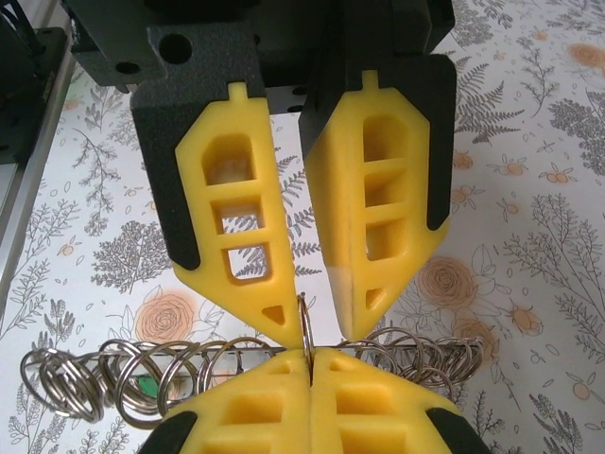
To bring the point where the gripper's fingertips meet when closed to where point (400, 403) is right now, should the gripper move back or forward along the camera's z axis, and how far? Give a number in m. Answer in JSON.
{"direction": "back", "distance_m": 0.027}

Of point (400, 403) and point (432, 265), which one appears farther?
point (432, 265)

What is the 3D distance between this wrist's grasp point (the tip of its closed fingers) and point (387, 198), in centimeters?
4.7

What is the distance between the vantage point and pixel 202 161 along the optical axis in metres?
0.077

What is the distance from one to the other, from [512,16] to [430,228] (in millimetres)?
472

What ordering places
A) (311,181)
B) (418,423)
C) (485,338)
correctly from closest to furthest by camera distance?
(418,423) → (311,181) → (485,338)

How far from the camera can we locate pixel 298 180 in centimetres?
30.9

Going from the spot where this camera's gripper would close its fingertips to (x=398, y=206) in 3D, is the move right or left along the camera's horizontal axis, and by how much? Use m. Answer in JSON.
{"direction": "right", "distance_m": 0.021}

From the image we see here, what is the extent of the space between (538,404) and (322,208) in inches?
7.98

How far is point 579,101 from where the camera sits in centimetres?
35.3

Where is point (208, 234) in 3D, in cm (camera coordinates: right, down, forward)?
(-2.1, 0.2, 8.1)

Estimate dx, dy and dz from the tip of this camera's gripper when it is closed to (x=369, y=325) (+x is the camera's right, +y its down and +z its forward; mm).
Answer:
(15, -10, 2)

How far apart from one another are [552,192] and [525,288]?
9.6 centimetres

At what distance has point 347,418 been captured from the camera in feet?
0.198

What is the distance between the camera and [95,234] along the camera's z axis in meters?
0.285

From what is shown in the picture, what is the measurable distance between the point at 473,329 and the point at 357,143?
0.205m

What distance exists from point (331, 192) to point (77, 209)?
0.276m

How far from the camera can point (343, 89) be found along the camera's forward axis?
80 millimetres

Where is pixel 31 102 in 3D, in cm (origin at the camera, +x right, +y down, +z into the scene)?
(-26.4, -12.0, 35.2)

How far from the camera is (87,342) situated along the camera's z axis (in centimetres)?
24.0

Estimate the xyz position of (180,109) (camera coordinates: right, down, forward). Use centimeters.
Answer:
(-2.5, -2.3, 7.3)

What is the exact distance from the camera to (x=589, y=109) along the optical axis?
34.7cm

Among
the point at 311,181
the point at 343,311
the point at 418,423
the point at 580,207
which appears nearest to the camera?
the point at 418,423

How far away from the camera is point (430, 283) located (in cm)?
25.8

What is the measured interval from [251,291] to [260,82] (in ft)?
0.151

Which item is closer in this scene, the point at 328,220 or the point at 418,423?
the point at 418,423

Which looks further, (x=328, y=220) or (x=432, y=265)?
(x=432, y=265)
